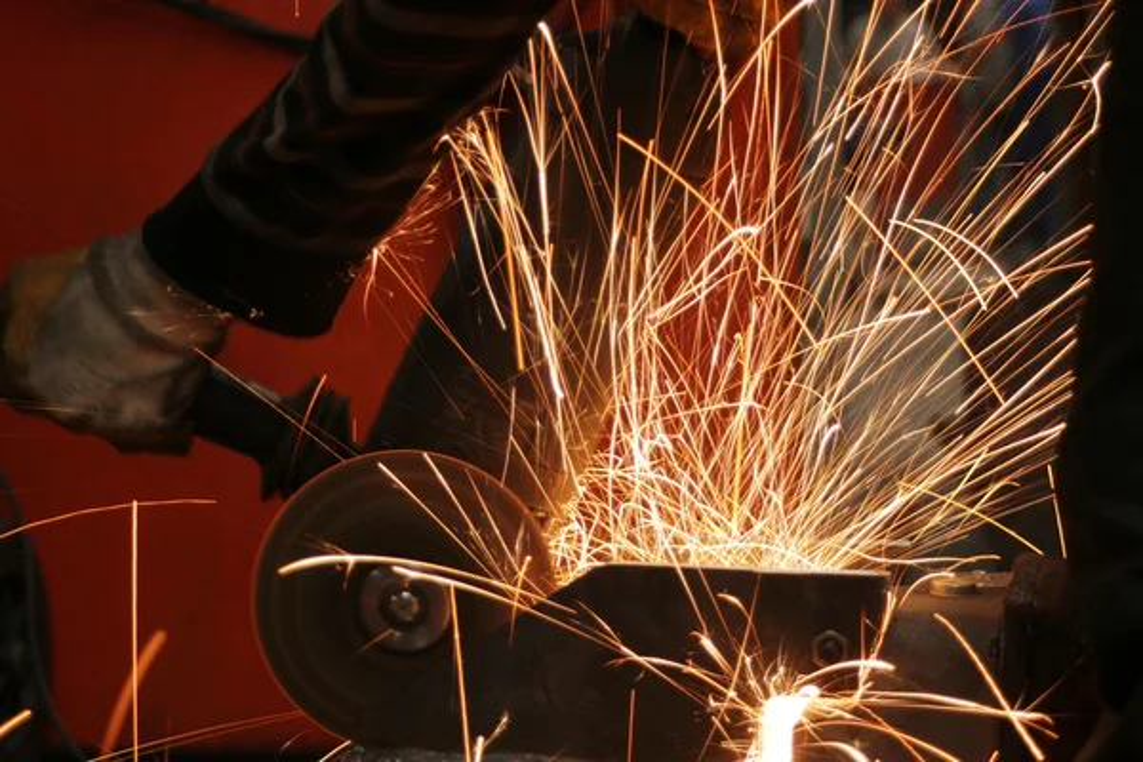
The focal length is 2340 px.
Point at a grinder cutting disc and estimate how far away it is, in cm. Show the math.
Location: (376, 601)
Opposite edges: (273, 673), (498, 482)
Span in pixels = √((498 − 273)² + (673 − 482)²) = 295 px
Real span ≈ 21.1 cm
Distance from the camera = focal length × real span / span in pixels = 2340 × 21.1 / 295 = 167.4 cm
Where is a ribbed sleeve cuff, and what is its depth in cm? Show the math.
Location: (246, 267)
Opposite edges: (145, 221), (338, 309)
Span in pixels = √((338 − 145)² + (309 − 221)²) = 212 px
Real span ≈ 14.9 cm
Distance from the camera = focal length × real span / span in pixels = 2340 × 14.9 / 212 = 164.5 cm
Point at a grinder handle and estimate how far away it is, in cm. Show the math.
Location: (275, 427)
Opposite edges: (195, 402), (357, 452)
Span in pixels = √((357 − 195)² + (452 − 402)²) = 170 px
Real span ≈ 12.8 cm
Distance from the camera = focal length × real span / span in pixels = 2340 × 12.8 / 170 = 176.2 cm
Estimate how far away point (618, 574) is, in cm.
154.7
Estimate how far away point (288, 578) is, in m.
1.69
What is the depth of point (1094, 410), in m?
1.14
